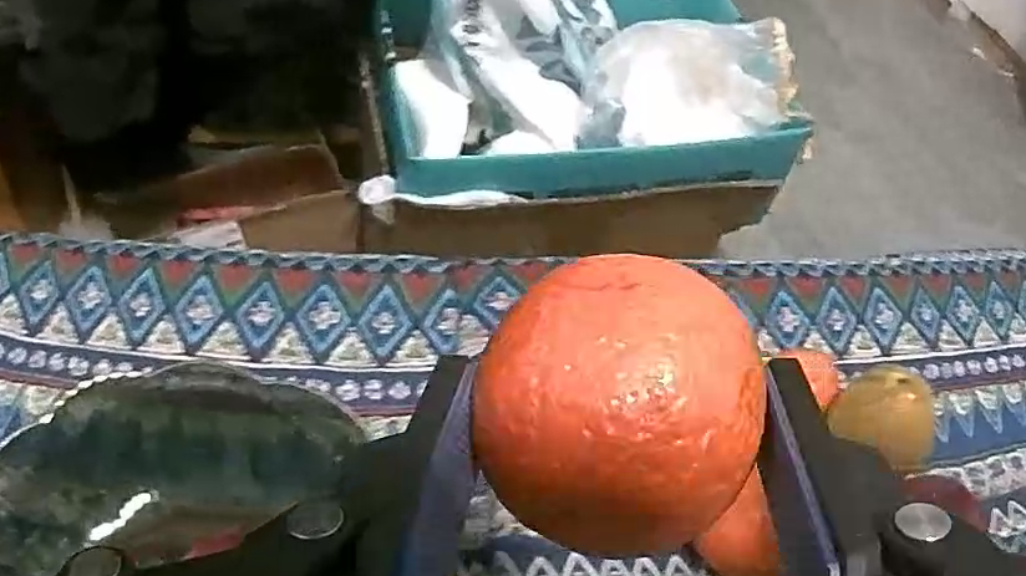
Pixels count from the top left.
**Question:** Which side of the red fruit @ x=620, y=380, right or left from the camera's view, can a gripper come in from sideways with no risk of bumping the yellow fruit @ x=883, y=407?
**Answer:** left

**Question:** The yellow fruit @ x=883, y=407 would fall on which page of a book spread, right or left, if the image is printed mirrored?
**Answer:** left

